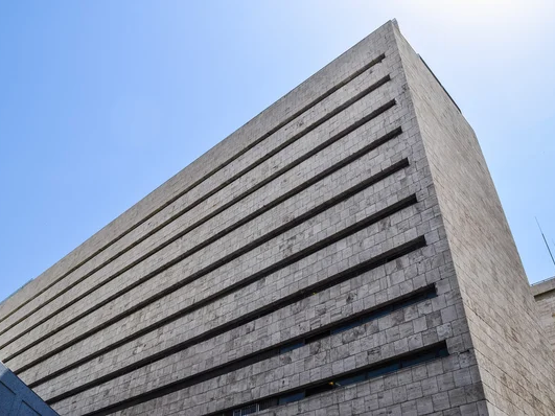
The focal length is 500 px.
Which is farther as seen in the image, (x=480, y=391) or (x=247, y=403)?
(x=247, y=403)

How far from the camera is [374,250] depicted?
21071 mm

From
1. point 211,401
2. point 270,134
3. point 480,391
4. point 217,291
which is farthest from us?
point 270,134

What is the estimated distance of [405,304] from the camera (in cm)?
1922

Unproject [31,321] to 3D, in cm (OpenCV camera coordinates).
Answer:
(-2207, 1019, 4495)

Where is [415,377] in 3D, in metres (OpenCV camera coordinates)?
(4.64, 5.72, 16.97)

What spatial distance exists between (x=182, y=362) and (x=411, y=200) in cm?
1416

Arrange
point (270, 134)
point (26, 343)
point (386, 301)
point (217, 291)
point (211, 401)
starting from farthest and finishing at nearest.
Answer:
point (26, 343), point (270, 134), point (217, 291), point (211, 401), point (386, 301)

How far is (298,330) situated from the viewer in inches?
843

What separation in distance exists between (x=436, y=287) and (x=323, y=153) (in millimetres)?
11135

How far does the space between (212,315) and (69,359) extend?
15.0 meters

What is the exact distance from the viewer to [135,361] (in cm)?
2906

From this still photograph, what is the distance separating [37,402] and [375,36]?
25369 mm

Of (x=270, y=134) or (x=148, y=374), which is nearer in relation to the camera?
(x=148, y=374)

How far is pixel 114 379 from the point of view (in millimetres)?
29458

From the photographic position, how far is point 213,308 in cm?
2666

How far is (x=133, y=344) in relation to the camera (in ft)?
99.3

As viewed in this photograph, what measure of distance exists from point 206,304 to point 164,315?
3635 millimetres

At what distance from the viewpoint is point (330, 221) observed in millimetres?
23775

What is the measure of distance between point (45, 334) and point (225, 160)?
21.2 meters

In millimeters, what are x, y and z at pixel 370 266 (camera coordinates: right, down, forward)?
(3905, 2435, 21147)

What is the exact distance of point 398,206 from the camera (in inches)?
858

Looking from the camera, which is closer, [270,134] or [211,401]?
[211,401]
